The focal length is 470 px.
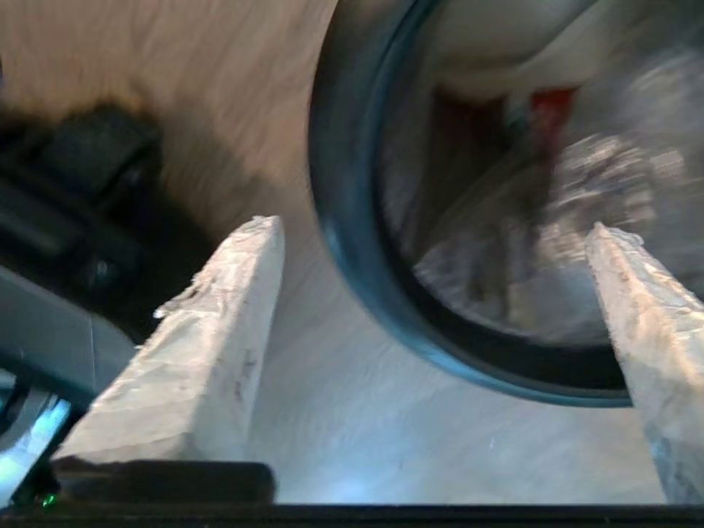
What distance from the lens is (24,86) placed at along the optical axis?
1.694 ft

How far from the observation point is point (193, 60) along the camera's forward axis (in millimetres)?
454

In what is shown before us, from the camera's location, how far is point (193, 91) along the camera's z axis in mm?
473

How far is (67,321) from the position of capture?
1.134 ft

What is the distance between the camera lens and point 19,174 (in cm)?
36.8

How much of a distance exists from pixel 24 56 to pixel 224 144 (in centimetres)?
20.5

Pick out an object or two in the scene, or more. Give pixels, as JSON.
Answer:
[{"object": "crinkled clear plastic trash bag", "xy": [624, 182]}]

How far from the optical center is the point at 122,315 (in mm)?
349

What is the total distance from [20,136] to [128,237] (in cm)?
15.1

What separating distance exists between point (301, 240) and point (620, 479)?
0.610 meters

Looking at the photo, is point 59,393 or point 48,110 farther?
point 48,110

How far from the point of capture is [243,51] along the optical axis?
43.9cm

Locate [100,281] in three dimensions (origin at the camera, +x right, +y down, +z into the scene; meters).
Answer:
(-0.180, 0.013, 0.357)

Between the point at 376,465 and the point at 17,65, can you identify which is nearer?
the point at 17,65

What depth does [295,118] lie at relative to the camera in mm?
469

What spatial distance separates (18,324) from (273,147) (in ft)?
0.862

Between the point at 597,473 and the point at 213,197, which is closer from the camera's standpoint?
the point at 213,197

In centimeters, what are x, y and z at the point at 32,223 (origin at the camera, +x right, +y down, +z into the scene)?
(-21.7, -2.8, 34.5)
